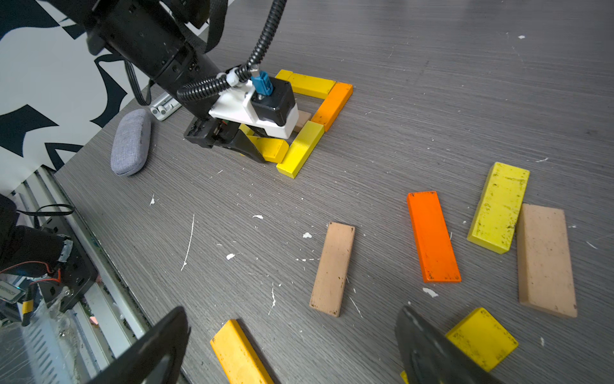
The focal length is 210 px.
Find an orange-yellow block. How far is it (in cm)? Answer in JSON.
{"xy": [239, 352], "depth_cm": 22.0}
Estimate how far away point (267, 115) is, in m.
0.209
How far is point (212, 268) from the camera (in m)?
0.288
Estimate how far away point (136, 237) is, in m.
0.353
